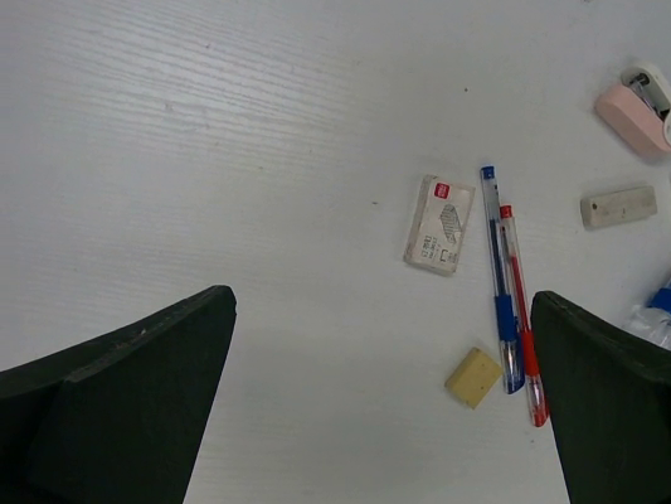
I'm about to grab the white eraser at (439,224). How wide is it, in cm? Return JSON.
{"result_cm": 3.1}
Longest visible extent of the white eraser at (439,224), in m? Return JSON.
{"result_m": 0.054}
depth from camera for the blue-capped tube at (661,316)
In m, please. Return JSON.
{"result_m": 0.334}
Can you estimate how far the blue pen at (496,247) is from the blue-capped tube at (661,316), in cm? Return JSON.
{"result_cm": 12.6}
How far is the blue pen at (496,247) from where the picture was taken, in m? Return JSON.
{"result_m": 0.320}
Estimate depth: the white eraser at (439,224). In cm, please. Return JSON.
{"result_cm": 29.7}
